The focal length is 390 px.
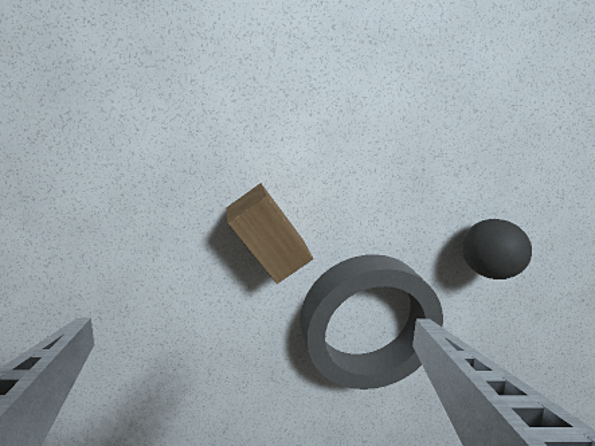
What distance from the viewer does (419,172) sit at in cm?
28.4

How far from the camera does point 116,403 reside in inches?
11.93

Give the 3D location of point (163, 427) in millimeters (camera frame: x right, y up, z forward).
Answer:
(-112, -168, 320)

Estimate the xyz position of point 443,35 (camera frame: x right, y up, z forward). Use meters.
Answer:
(0.093, 0.120, 0.253)

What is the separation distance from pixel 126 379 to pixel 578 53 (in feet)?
1.308

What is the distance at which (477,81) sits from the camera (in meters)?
0.269

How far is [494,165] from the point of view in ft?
0.966

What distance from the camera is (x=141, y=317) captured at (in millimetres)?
281

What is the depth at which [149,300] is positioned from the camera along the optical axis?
277 millimetres

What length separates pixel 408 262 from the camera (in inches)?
12.19

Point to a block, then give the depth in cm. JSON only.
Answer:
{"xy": [267, 234], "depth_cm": 24.3}

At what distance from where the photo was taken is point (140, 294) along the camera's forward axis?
0.274m

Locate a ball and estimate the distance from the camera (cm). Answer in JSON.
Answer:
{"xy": [496, 249], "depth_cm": 27.4}
